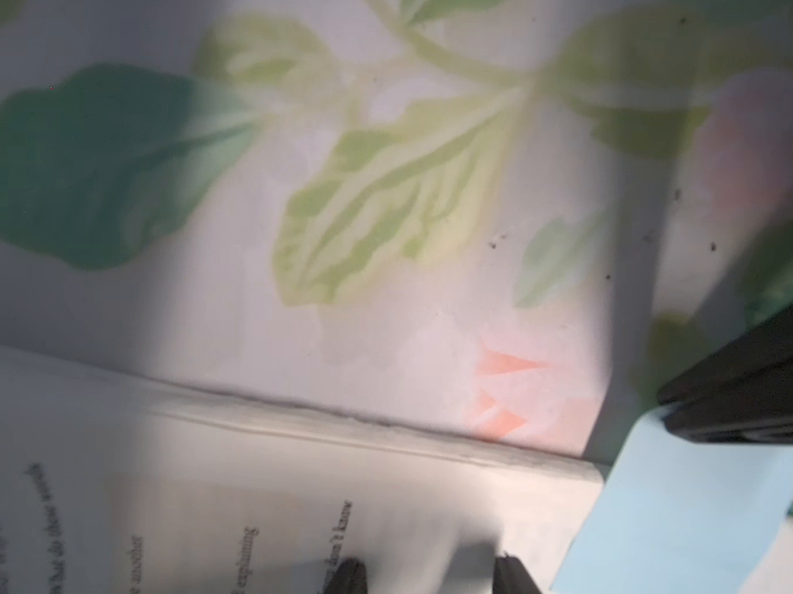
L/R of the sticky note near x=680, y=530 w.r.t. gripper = Right.
